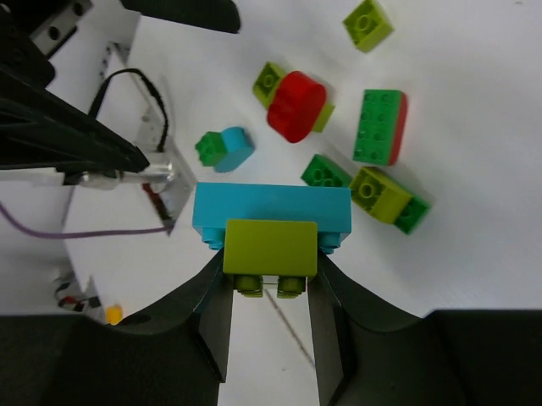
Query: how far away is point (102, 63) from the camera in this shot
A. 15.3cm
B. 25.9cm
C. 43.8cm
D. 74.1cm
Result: D
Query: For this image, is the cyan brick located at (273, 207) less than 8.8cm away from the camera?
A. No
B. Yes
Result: A
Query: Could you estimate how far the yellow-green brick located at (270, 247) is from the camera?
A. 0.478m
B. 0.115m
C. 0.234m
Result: B
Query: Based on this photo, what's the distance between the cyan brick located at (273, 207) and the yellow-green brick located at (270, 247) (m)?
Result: 0.024m.
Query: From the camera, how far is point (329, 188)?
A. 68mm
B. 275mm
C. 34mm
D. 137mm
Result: D
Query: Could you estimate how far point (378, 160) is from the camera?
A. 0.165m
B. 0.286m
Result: B
